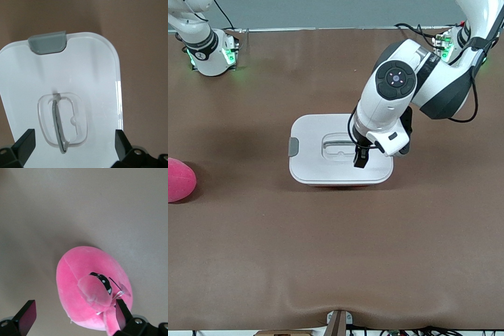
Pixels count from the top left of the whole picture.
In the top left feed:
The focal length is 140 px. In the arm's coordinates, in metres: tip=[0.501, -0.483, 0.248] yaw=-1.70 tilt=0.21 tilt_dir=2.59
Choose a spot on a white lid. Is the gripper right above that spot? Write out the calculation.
White lid: pixel (89, 66)
Where the gripper would land: (82, 101)
Offset right in the picture ~ 0.014 m
Offset up in the picture ~ 0.071 m
Picture right, in the arm's axes = (cos(yaw), sin(yaw)) = (cos(-1.70), sin(-1.70)) = (-0.129, -0.992)
Picture up, in the arm's axes = (-sin(yaw), cos(yaw)) = (0.992, -0.129)
Move = offset right * picture right + offset up * picture up = 0.014 * (-0.129, -0.992) + 0.071 * (0.992, -0.129) = (0.069, -0.023) m
Goal = tip + move = (0.501, -0.483) + (0.069, -0.023) = (0.570, -0.506) m
Length of the move = sqrt(0.069**2 + (-0.023)**2) = 0.073 m
Lined up (within 0.02 m)? 0.073 >= 0.02, so no
